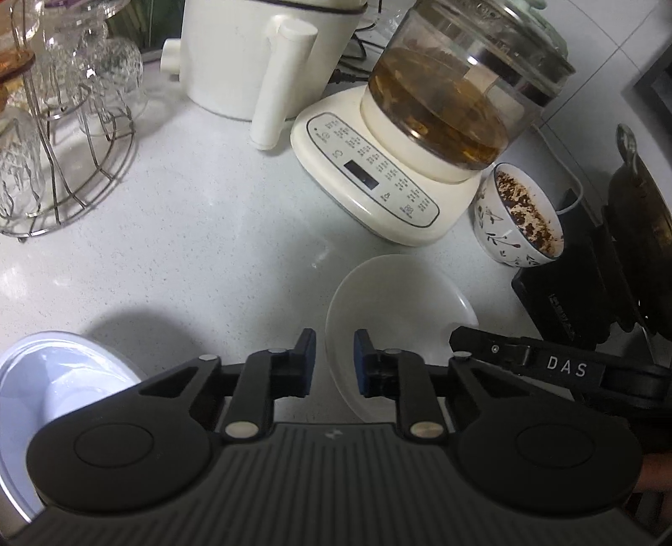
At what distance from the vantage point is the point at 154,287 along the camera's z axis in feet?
0.608

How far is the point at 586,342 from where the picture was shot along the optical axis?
1.055ft

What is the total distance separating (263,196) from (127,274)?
0.123 metres

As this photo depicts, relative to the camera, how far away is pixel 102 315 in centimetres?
16.3

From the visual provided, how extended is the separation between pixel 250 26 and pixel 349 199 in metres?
0.159

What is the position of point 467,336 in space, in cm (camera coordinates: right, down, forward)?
(8.4, 4.6, 18.3)

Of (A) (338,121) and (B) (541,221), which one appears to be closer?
(A) (338,121)

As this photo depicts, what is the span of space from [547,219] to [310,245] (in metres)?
0.291

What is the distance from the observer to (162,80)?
26.4 centimetres

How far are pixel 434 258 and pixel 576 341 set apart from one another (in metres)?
0.250

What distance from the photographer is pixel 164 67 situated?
0.238 metres

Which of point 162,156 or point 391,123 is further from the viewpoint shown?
point 391,123

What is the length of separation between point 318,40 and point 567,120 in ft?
2.226

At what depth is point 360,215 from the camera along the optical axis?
0.239m

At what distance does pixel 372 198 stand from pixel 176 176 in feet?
0.526

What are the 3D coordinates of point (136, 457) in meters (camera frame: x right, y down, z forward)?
(-0.039, 0.038, 0.044)

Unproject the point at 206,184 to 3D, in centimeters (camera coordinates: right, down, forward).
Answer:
(-10.4, -6.4, 23.3)

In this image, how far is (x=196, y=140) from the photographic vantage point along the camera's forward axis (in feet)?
0.812

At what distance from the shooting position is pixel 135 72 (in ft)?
0.556

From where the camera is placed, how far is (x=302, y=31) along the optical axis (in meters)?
0.153

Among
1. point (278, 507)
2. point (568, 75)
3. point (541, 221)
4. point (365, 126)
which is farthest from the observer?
point (541, 221)

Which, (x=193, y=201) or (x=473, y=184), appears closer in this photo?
(x=193, y=201)

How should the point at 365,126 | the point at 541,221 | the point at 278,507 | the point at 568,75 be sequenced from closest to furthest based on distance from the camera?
the point at 278,507, the point at 568,75, the point at 365,126, the point at 541,221
